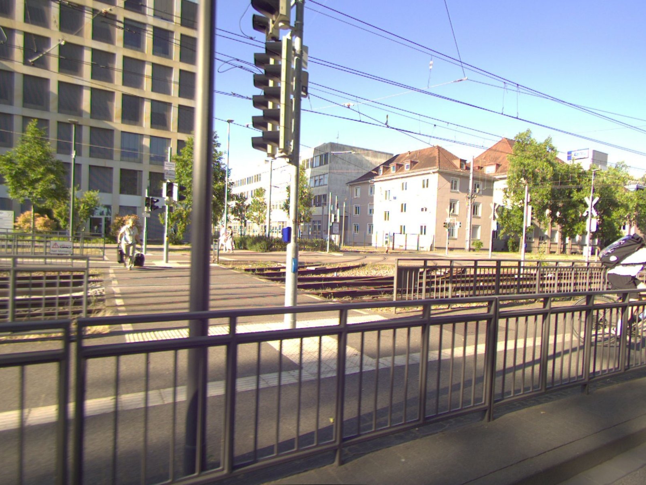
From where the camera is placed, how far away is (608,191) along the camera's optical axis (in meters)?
60.7

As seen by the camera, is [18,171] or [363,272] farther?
[18,171]

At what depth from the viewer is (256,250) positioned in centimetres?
2570

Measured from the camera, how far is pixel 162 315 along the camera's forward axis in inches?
244

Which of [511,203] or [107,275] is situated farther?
[511,203]

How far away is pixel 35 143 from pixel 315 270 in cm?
1934

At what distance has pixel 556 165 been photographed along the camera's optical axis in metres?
57.7

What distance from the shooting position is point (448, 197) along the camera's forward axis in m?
52.5

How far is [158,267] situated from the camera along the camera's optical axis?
13537 millimetres

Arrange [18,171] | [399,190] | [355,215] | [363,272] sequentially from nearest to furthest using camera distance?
1. [363,272]
2. [18,171]
3. [399,190]
4. [355,215]

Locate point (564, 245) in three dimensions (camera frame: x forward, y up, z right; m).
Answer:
(69.90, -0.45, 42.51)

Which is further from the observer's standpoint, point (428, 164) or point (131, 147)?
point (428, 164)

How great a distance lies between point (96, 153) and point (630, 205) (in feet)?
289

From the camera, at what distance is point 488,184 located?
2221 inches

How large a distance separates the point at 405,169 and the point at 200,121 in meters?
56.1

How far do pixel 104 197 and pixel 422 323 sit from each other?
42.4 meters

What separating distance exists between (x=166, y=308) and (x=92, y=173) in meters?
40.1

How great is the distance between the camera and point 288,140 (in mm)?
5232

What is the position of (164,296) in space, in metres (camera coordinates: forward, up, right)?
(7.89, -1.04, -3.14)

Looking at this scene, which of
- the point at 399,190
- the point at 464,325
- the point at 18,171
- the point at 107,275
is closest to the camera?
the point at 464,325

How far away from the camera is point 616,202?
6184 cm

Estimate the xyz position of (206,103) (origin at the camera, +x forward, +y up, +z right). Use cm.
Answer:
(223, 75, -65)

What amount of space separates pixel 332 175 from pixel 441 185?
1075 inches
